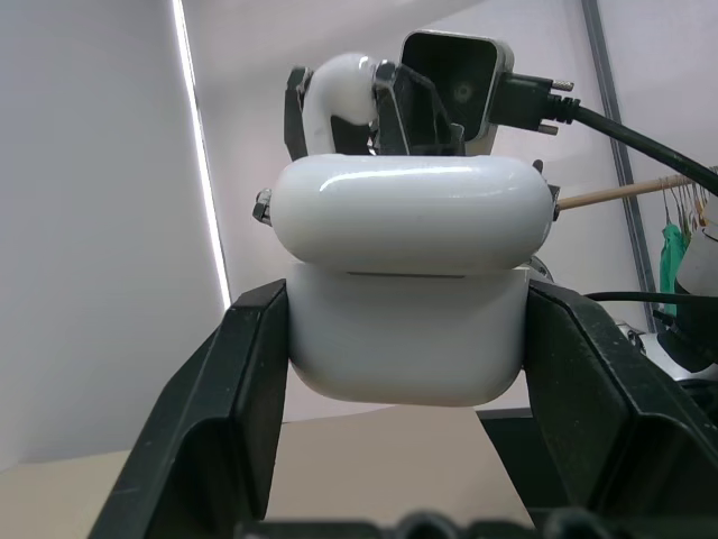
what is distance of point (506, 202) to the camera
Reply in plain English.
Its depth is about 7.2cm.
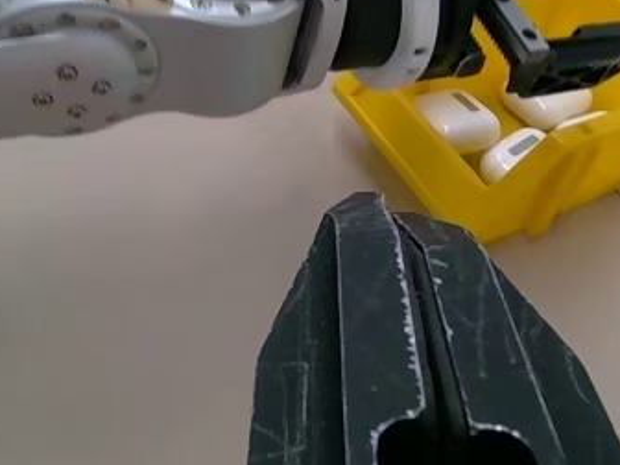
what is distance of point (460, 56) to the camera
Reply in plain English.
Its depth is about 28.7cm.
